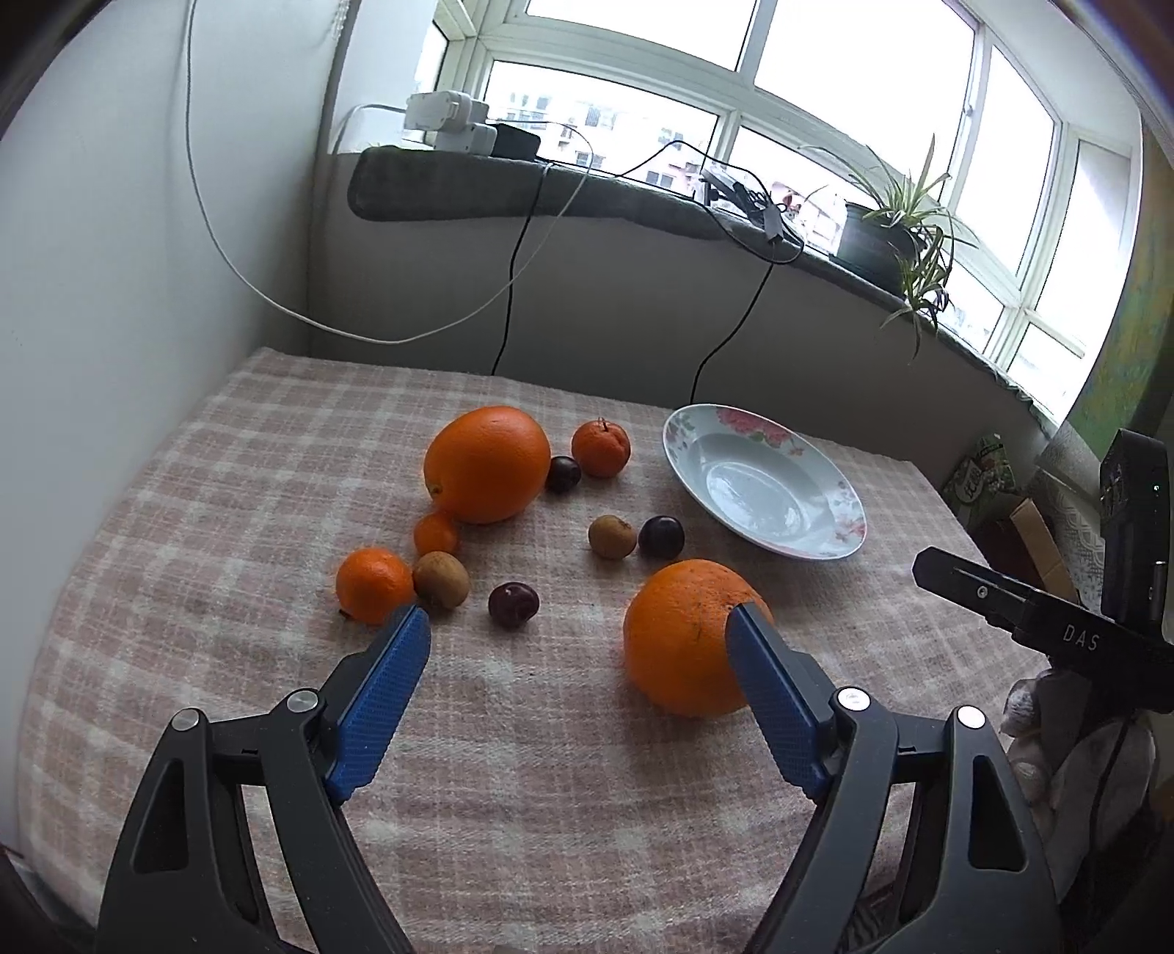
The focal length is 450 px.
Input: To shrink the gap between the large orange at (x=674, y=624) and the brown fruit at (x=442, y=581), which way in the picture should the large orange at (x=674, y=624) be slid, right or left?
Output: Left
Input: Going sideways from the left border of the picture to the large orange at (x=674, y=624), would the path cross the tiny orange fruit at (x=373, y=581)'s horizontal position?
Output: Yes
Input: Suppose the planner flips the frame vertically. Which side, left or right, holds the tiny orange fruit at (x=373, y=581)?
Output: Left
